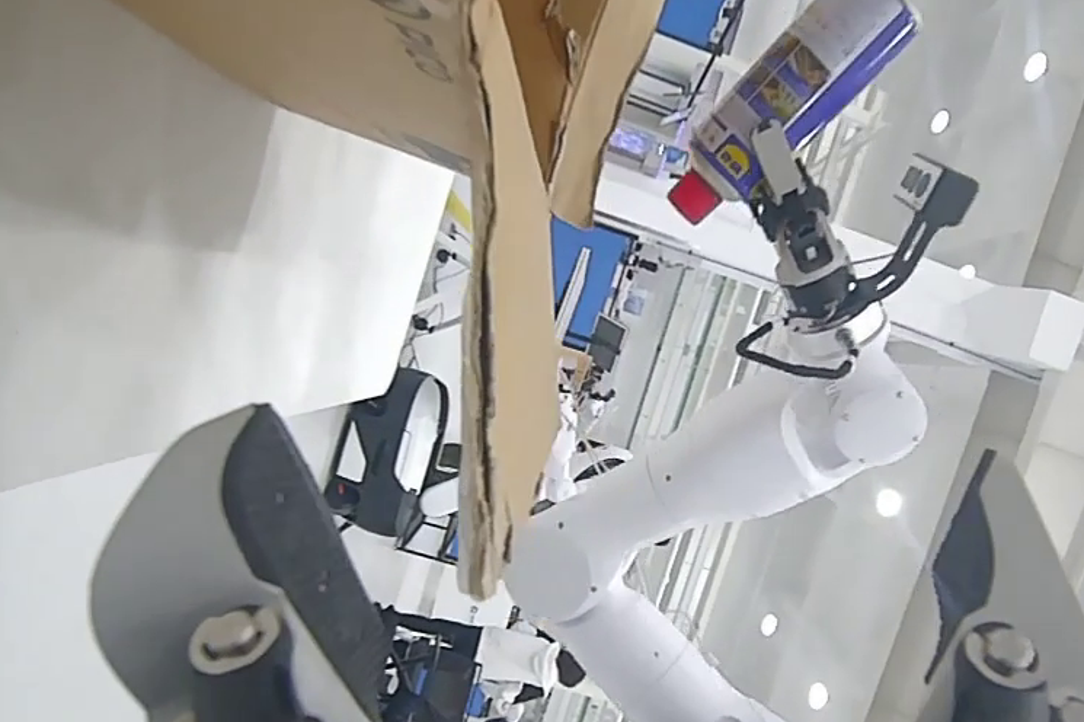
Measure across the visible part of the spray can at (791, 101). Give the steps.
Real size ≈ 6.0 cm
Edge pixels: (753, 65), (818, 127)
Size in the image = √((818 − 753)² + (127 − 65)²) = 90 px
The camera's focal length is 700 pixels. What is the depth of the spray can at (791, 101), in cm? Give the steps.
Distance from the camera = focal length × real size / size in the image = 700 × 6.0 / 90 = 46.7 cm
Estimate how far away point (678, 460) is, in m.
0.617
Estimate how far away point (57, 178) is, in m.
0.242
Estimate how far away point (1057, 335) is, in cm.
512.0
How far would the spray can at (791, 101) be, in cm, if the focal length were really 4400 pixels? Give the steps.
Distance from the camera = focal length × real size / size in the image = 4400 × 6.0 / 90 = 293.3 cm
